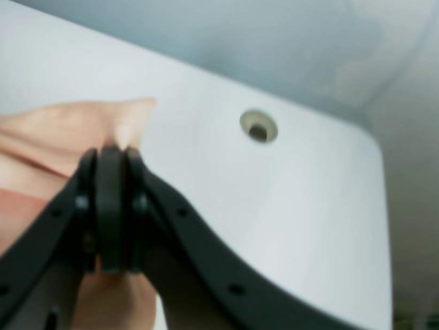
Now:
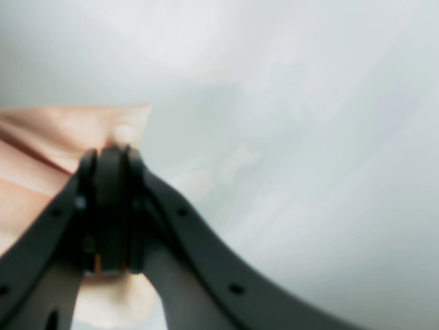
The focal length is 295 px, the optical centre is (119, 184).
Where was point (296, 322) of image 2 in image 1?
on the gripper
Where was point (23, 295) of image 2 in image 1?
on the gripper
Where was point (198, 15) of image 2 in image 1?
out of view
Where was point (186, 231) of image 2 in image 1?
on the gripper
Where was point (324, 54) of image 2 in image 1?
out of view
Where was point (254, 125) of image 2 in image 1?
out of view
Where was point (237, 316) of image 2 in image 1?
on the gripper
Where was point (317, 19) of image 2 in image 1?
out of view
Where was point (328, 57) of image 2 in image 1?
out of view
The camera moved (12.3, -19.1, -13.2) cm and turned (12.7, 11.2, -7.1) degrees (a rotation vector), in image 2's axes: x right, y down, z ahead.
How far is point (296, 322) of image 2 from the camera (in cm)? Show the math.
Match in image 1: it moves with the camera, so can't triangulate
Depth by eye ≈ 5.1 cm
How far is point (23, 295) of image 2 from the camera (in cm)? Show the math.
Match in image 1: it moves with the camera, so can't triangulate
Depth by eye ≈ 5.8 cm
